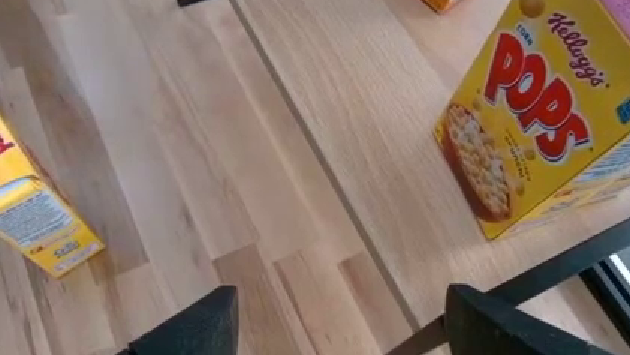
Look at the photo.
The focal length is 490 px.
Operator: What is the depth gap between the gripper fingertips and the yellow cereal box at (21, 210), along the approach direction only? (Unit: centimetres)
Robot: 16.8
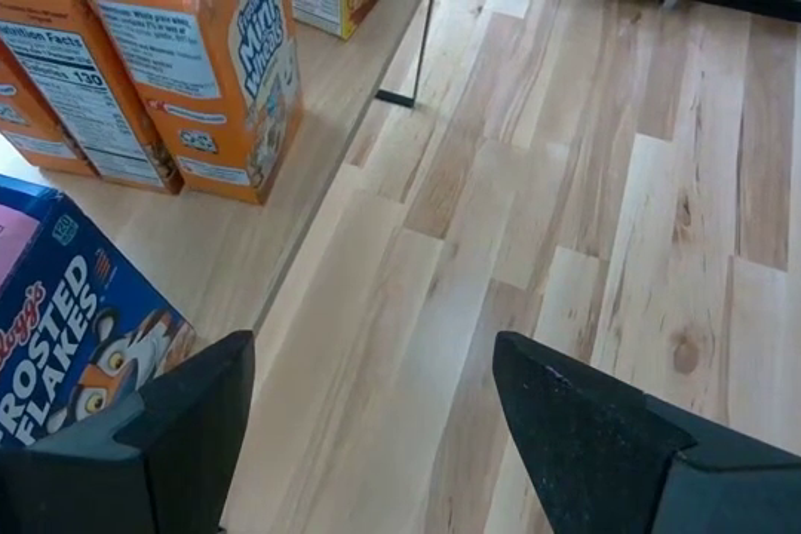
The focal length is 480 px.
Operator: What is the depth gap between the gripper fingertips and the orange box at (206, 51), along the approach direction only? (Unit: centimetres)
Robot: 8.0
